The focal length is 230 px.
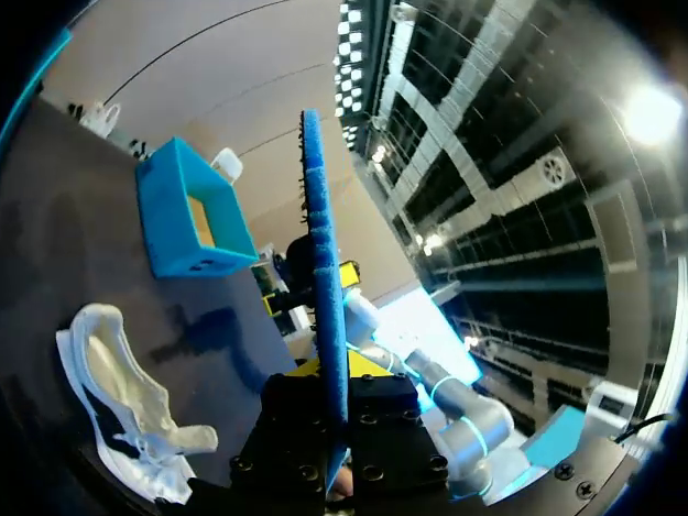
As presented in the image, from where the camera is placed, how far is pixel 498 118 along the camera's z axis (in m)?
3.085

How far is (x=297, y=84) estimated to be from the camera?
5.201 feet

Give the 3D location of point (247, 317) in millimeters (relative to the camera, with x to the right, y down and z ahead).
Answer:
(-337, 206, 744)

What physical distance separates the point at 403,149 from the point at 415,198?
1.541 metres

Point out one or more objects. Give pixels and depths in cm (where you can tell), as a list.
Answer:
- shoe [120, 404]
- insole [326, 270]: 7.0 cm

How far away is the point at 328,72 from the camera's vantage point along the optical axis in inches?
61.40

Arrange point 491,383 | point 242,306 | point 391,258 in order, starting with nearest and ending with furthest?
point 242,306 → point 391,258 → point 491,383

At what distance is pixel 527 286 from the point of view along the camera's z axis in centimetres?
381.4

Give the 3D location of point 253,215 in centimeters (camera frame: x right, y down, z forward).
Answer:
(-109.0, -52.4, 264.3)

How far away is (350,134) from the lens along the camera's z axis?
268.62 inches

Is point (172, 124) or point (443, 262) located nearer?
point (172, 124)

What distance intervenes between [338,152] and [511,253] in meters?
4.286

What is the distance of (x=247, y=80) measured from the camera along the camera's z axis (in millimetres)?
1299

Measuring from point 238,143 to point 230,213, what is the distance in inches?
72.09

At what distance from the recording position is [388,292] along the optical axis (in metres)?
2.356

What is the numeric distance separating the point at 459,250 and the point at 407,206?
2.233 meters

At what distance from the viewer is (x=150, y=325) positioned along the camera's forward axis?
0.296 metres

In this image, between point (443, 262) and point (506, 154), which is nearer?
point (506, 154)
